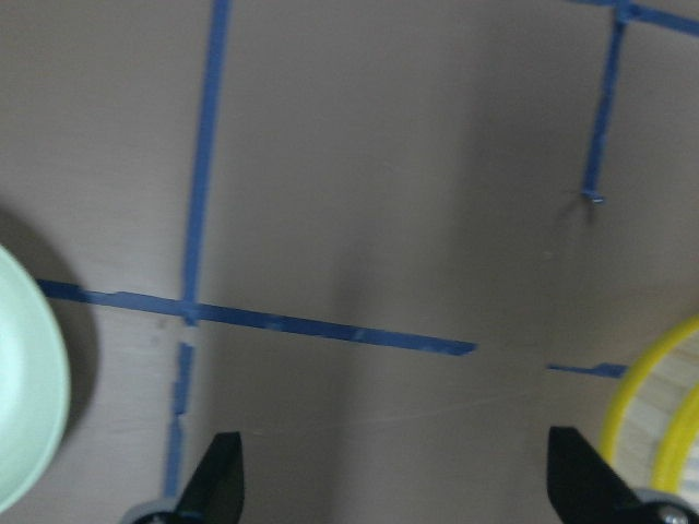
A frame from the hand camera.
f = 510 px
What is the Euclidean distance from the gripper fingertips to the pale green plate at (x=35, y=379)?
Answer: About 24.1 cm
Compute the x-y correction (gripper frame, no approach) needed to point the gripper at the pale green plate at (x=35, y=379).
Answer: 19.9 cm to the left and 2.6 cm down
